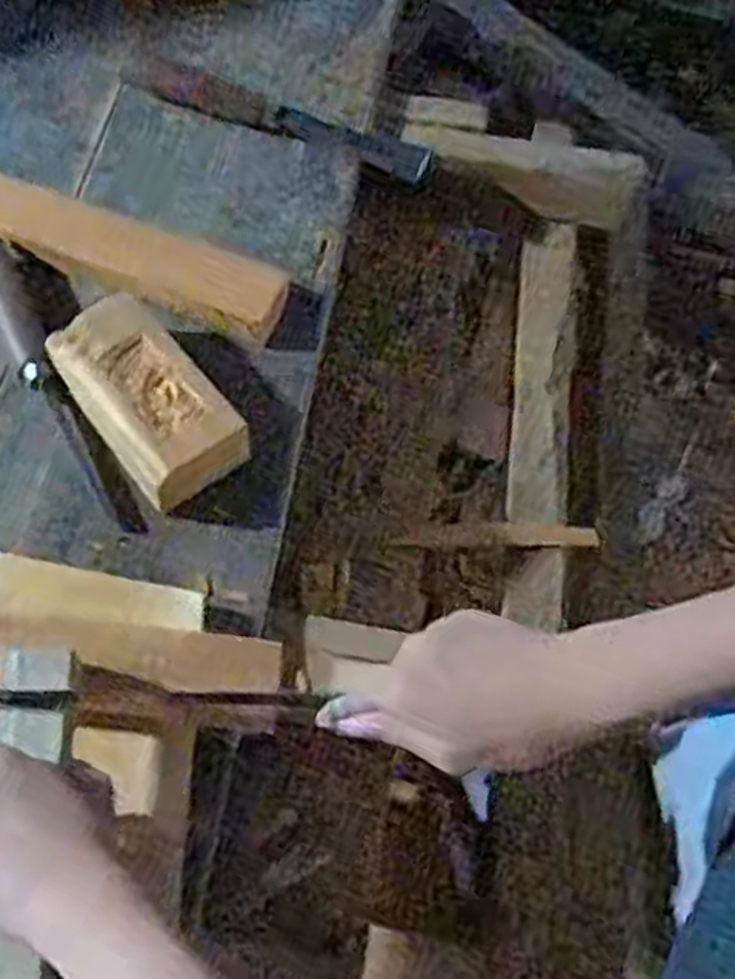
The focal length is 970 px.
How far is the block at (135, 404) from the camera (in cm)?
64.8
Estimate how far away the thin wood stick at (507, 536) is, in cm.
71.5
